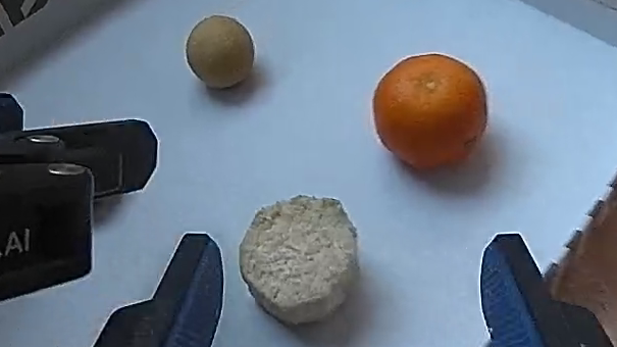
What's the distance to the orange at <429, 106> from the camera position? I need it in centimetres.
About 17.3 centimetres from the camera.
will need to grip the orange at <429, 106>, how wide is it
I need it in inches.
Something like 1.3 inches.
